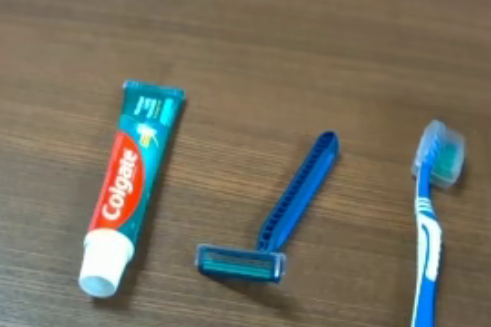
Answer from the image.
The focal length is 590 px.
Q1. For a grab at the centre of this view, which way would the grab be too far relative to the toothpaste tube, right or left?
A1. right

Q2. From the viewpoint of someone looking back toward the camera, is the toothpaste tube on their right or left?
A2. right

